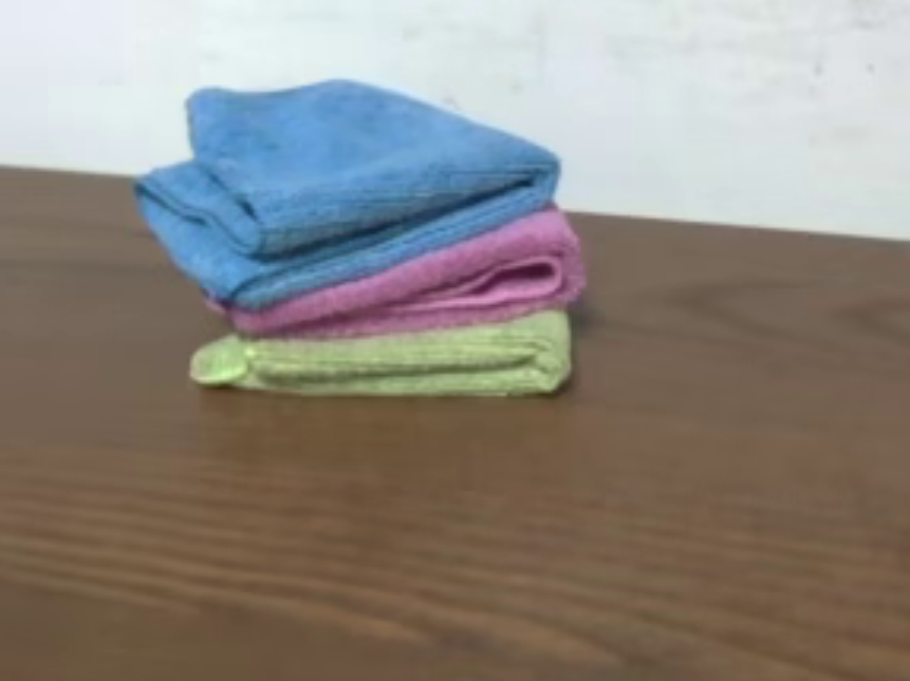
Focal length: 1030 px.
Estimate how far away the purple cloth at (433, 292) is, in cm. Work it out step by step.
Real span ≈ 13.0 cm
Endpoints: (279, 338), (577, 251)
Span in pixels = √((577 − 279)² + (338 − 251)²) = 310 px
Distance from the camera = focal length × real span / span in pixels = 1030 × 13.0 / 310 = 43.2 cm
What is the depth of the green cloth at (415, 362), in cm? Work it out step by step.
Real span ≈ 15.4 cm
Endpoints: (198, 380), (568, 350)
Span in pixels = √((568 − 198)² + (380 − 350)²) = 371 px
Distance from the camera = focal length × real span / span in pixels = 1030 × 15.4 / 371 = 42.8 cm
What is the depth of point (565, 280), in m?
0.45
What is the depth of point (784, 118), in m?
0.60
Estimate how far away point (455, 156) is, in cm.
43.8
